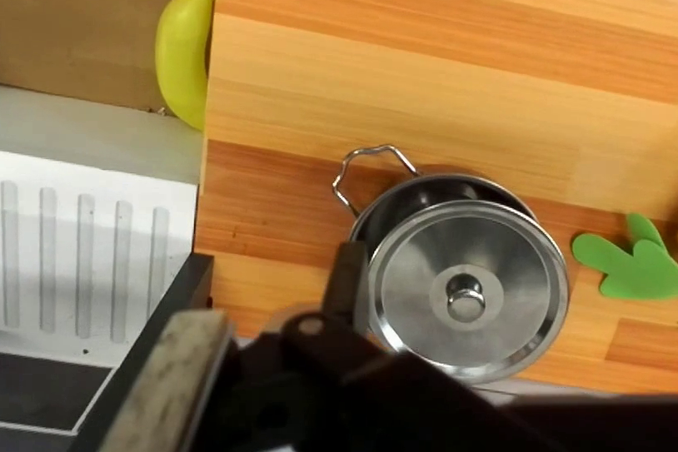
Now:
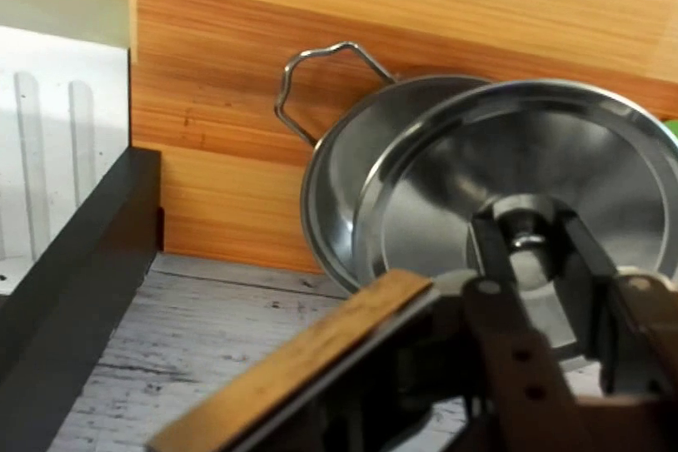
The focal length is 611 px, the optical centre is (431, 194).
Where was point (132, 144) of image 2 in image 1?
[194, 251]
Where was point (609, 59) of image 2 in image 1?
[535, 191]
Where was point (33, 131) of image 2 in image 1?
[124, 241]
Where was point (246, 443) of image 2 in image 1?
on the gripper
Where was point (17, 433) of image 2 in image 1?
out of view
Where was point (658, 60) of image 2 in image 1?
[571, 191]
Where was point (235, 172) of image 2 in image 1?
[267, 271]
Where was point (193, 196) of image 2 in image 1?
[236, 288]
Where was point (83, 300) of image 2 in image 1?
hidden
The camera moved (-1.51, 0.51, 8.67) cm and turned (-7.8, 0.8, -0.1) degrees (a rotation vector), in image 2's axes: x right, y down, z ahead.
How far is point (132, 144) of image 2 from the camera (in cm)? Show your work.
In image 1: (194, 251)
Lens distortion: small
Without the rotation = (194, 251) rotated by (7.8, -0.8, 0.1) degrees = (185, 167)
Shift in x = 185 - 132 = 53 px
Pixels from centre = 185 - 431 = -246 px
Depth = (focal length × move right - pixels from centre × move ahead) / shift = (611 × (-1.51) - (-246) × 8.67) / 53 = (-922.61 - (-2132.82)) / 53 = 1210.21 / 53 = 22.8 cm
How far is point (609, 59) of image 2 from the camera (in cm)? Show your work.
In image 1: (535, 191)
Lens distortion: small
Without the rotation = (535, 191) rotated by (7.8, -0.8, 0.1) degrees = (527, 108)
Shift in x = 527 - 609 = -82 px
Pixels from centre = 527 - 431 = 96 px
Depth = (focal length × move right - pixels from centre × move ahead) / shift = (611 × (-1.51) - 96 × 8.67) / (-82) = (-922.61 - 832.32) / (-82) = -1754.93 / (-82) = 21.4 cm
